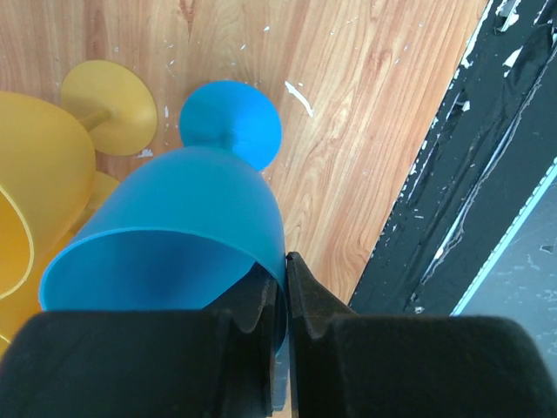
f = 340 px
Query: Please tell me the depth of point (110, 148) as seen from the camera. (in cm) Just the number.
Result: 28.4
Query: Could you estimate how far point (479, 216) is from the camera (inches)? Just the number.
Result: 12.6
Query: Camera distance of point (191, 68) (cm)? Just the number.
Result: 25.5
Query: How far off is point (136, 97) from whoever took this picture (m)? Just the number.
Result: 0.263
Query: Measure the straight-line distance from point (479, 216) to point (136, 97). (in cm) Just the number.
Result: 32.1
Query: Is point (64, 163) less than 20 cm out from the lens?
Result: yep
